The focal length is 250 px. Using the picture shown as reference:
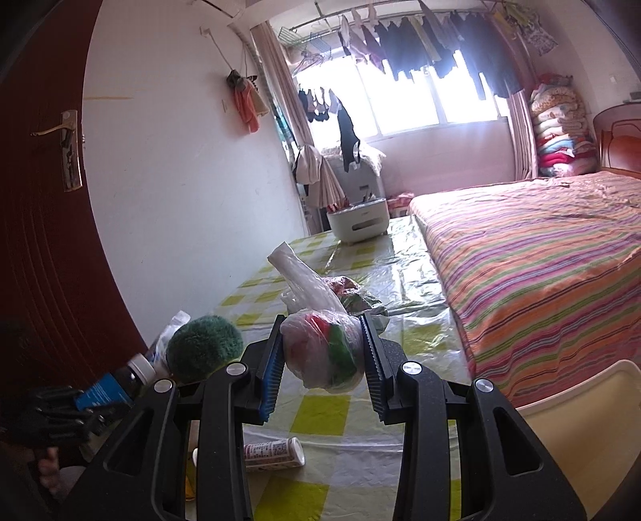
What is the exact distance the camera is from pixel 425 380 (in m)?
0.068

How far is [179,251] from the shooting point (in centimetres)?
75.0

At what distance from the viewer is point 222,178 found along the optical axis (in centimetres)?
101.2

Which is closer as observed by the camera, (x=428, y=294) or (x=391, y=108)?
(x=428, y=294)

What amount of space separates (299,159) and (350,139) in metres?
0.486

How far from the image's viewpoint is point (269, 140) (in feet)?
4.895

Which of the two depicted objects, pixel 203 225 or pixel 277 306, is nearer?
pixel 277 306

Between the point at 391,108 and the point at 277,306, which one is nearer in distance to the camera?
the point at 277,306

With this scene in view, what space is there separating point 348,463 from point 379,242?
0.677 m

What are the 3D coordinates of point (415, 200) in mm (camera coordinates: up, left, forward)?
(399, -586, 1449)

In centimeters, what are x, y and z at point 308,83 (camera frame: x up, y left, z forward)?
(160.5, 12.8, 177.4)

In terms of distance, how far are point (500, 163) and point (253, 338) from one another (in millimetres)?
3046

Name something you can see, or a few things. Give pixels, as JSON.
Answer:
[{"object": "clear bag", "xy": [321, 349]}]

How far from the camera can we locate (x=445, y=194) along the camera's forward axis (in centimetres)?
126.8

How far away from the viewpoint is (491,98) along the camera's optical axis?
73.16 inches

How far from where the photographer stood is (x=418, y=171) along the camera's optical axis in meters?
2.466

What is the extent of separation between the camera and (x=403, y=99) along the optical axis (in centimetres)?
222.1

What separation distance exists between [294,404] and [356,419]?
7.7 cm
